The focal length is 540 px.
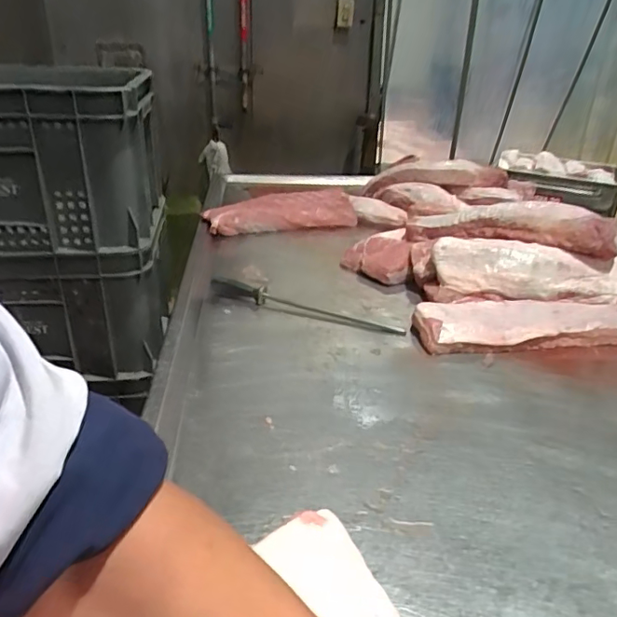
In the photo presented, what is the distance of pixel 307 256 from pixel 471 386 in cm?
61.5

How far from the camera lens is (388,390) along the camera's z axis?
87.6 centimetres

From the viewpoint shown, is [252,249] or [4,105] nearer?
[4,105]

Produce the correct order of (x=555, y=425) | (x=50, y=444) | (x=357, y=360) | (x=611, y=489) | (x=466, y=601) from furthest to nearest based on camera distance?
(x=357, y=360) > (x=555, y=425) > (x=611, y=489) > (x=466, y=601) > (x=50, y=444)

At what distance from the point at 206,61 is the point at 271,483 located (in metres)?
2.227

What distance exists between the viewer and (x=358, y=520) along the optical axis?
0.633m

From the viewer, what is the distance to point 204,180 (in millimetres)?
2719

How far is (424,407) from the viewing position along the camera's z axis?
0.847 m

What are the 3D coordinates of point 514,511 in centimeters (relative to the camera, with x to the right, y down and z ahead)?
(25.2, 24.8, 65.8)

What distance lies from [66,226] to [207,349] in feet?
0.983

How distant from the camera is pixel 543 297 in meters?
1.097

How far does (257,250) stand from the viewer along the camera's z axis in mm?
1442

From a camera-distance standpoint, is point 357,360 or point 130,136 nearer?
point 130,136

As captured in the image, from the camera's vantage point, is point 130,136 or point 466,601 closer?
point 466,601

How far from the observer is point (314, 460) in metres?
0.712

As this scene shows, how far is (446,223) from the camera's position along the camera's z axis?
129.7cm

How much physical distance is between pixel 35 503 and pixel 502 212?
120.5cm

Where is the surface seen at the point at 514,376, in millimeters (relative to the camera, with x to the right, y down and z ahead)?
(359, 118, 937)

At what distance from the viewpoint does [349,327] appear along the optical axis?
1057 millimetres

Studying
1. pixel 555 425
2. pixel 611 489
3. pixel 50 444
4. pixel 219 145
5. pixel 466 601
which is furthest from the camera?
pixel 219 145

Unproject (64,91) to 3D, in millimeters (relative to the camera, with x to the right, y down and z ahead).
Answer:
(-337, -300, 746)

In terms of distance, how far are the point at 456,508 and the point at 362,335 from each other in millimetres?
430

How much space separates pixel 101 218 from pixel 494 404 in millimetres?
689
